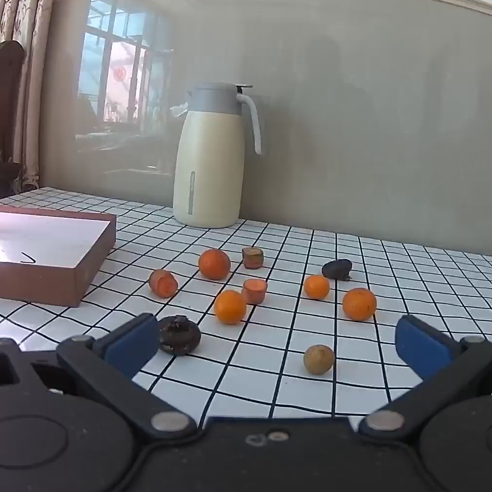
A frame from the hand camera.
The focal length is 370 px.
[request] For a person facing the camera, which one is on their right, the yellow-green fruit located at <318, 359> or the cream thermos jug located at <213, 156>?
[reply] the cream thermos jug
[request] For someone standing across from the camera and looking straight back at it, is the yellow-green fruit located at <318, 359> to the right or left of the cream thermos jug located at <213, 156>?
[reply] left
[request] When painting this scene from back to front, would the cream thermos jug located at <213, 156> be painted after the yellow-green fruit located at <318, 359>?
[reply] no
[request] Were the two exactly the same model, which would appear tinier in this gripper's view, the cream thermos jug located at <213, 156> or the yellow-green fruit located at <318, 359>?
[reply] the cream thermos jug
